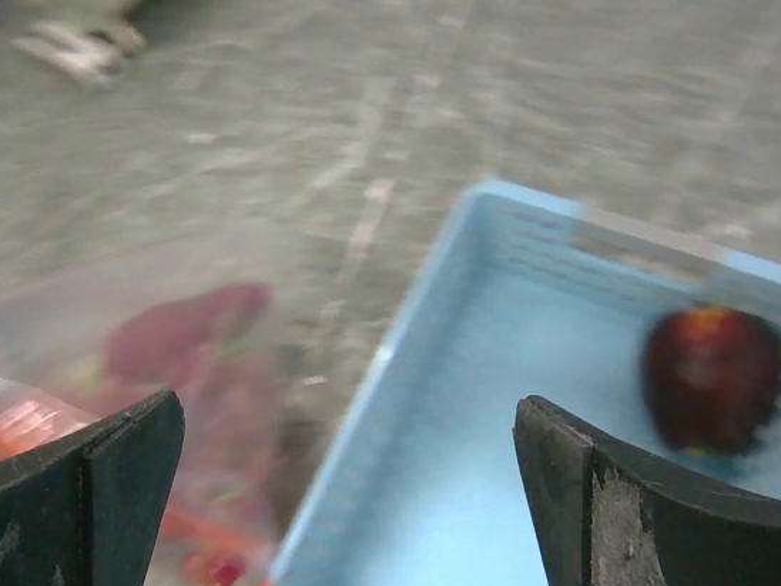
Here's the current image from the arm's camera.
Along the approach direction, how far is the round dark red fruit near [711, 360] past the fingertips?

9.5cm along the approach axis.

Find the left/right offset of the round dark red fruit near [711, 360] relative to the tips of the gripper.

It's 18.3cm right.

